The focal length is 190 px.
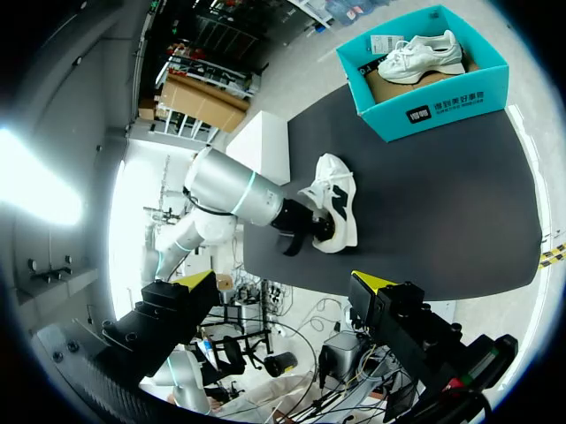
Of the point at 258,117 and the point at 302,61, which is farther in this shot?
the point at 302,61

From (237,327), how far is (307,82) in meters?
3.08

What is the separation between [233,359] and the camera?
1.73 m

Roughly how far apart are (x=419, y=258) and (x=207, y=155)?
500mm

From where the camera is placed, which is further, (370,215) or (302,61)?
(302,61)

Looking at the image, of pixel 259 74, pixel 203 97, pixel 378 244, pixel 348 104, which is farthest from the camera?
pixel 259 74

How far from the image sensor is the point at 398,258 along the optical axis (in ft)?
1.26

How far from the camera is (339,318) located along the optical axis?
4.172ft

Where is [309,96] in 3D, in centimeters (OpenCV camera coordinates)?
(28.6, -131.0, 189.9)

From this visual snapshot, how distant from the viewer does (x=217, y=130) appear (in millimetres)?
4536

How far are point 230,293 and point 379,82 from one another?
2.68m

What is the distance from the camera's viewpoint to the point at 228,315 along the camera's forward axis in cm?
178.5

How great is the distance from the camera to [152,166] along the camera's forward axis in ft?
12.61

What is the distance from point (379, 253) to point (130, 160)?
5.35 meters

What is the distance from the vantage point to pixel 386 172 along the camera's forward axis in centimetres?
43.2

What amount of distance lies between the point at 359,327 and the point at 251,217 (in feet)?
3.70

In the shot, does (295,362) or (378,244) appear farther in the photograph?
(295,362)

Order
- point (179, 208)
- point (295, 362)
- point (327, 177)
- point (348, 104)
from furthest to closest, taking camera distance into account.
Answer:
point (179, 208), point (295, 362), point (348, 104), point (327, 177)

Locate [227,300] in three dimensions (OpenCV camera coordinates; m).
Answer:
(-0.778, 1.264, 2.260)

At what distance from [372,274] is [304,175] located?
41.6 centimetres

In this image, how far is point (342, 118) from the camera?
0.56m

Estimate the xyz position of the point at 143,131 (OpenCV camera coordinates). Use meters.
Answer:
(-3.778, -2.080, 3.646)

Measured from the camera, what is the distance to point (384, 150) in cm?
43.9
